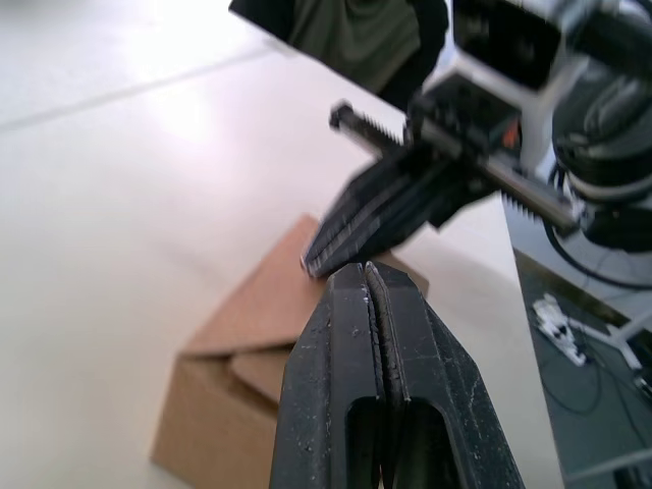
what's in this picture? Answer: A wrist-camera view shows black gripper fingers in front of a brown cardboard box on a white table, with a second robot gripper touching the box's top.
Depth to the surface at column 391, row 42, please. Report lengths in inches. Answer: 31.4in, roughly.
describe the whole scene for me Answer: Two black robot grippers are at a brown cardboard box on a white tabletop, one in the foreground and the other reaching in from the upper right to touch the top. Part of someone in dark and green clothing shows at the top edge. Cables and a white power strip lie on the dark floor to the right.
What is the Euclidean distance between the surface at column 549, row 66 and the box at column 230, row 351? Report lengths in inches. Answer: Best guess: 5.4in.
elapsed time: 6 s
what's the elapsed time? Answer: The elapsed time is 6 s.
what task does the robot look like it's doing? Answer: Handling a cardboard box's flaps
